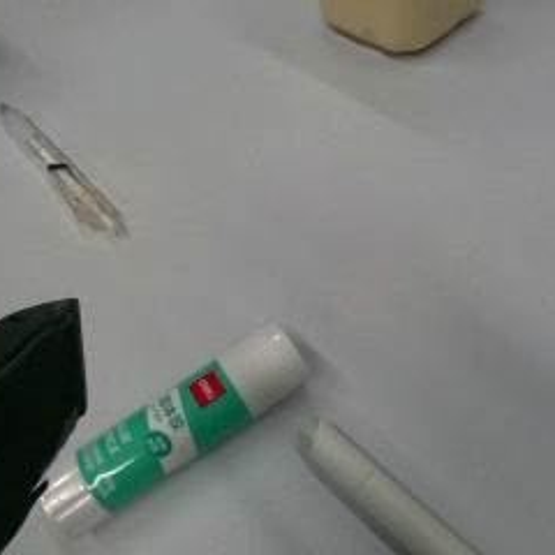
| the glue stick actual length | 9.7 centimetres |
| width (the glue stick) | 2.3 centimetres |
| the glue stick seen at (x=176, y=426) / the white marker-like tube seen at (x=371, y=491) distance | 6.7 centimetres |
| the white marker-like tube depth | 16.3 centimetres |
